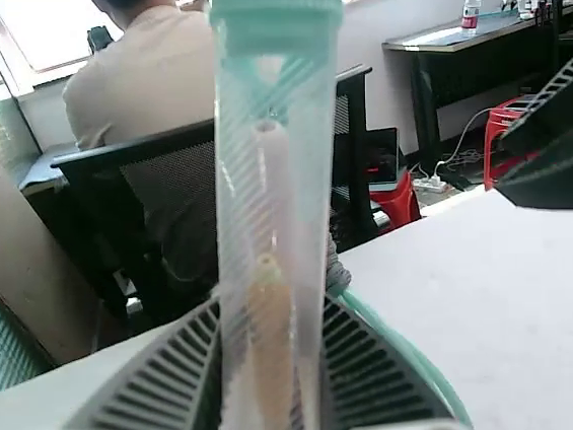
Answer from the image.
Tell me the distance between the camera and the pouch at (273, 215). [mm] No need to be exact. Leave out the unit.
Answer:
127
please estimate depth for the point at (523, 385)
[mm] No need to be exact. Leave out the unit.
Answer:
374
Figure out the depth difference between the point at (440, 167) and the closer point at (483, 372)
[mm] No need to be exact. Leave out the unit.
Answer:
1750
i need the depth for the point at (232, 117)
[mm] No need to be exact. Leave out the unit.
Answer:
124
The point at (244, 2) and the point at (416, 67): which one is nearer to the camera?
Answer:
point at (244, 2)
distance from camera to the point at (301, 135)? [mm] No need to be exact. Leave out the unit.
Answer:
122
